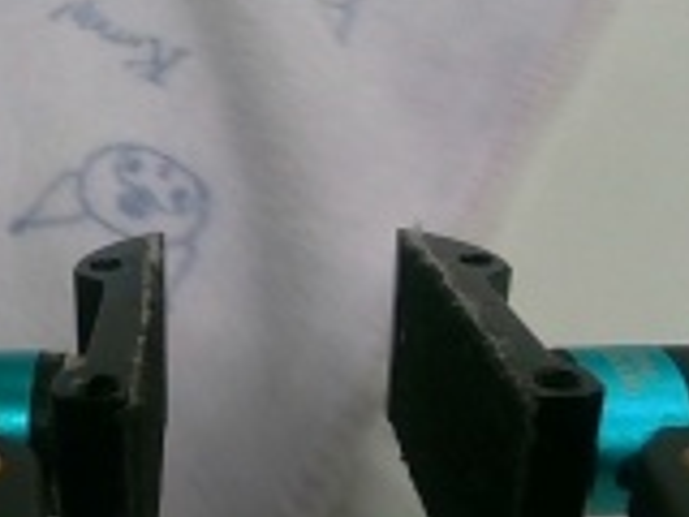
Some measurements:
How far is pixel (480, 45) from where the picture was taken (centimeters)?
15.8 centimeters
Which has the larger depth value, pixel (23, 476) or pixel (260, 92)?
pixel (260, 92)
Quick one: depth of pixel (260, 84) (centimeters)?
14.4 centimeters
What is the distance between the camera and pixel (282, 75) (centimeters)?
14.5 centimeters
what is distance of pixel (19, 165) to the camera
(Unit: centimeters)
13.3 centimeters
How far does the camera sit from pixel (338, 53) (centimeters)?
14.9 centimeters
